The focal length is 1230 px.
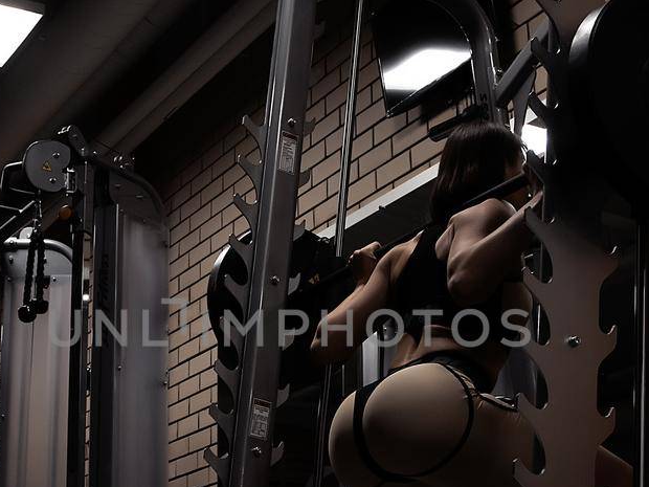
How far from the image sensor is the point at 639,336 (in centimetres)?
207

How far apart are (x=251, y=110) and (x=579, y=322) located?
4.75 m

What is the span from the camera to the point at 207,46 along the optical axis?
6534mm

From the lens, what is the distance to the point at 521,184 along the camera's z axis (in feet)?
8.14

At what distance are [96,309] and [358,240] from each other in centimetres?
162

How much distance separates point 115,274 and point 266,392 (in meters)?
2.11

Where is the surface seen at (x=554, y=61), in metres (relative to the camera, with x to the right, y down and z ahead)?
(0.40, -0.32, 2.19)

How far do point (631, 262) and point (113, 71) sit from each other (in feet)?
10.2

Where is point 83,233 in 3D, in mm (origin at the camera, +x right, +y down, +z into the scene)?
(-960, -40, 4860)

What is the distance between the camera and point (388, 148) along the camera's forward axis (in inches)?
218

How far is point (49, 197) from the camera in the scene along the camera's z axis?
499cm

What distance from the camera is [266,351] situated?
112 inches

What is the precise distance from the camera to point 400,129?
548 centimetres

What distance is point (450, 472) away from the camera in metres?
2.34

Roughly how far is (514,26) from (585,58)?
2.87 metres

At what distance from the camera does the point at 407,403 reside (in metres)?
2.32

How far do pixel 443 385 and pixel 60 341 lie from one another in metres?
3.51

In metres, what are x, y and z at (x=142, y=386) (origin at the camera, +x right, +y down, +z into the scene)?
(-0.72, 0.57, 4.81)
